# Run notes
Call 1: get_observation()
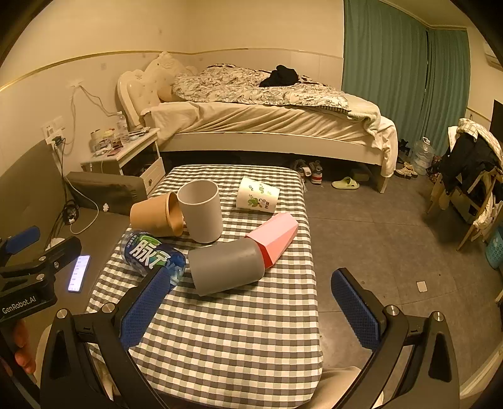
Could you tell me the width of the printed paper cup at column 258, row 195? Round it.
Around 8 cm, I'd say.
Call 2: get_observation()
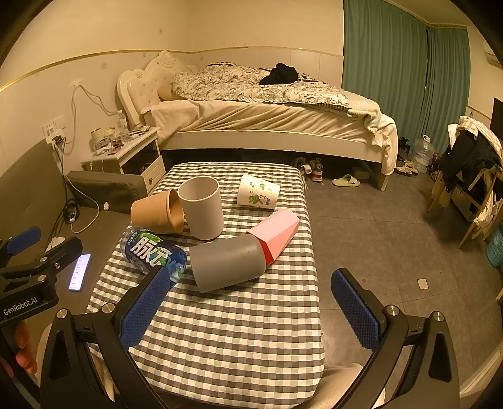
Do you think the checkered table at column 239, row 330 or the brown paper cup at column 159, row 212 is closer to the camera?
It looks like the checkered table is nearer.
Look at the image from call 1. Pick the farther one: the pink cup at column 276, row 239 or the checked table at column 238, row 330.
The pink cup sits farther back.
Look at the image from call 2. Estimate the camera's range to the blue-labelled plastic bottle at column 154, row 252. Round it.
Depth: 25 cm.
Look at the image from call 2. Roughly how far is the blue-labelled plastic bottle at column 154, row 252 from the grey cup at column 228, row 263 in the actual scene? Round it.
11 cm or so.
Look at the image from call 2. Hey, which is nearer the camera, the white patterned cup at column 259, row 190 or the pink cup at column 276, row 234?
The pink cup is in front.
